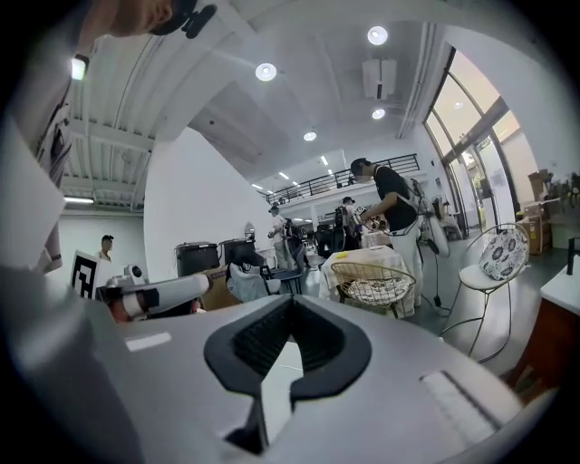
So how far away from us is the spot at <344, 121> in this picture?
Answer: The camera is 16.2 feet from the spot at <344, 121>.
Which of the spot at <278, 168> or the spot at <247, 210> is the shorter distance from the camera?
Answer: Closer: the spot at <247, 210>
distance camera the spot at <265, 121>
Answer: 15.9 feet.
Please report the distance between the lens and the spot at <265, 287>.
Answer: Its depth is about 4.0 feet.
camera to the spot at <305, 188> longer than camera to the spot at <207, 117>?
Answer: yes
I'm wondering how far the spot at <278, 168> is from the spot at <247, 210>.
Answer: It comes to 17.0 feet.
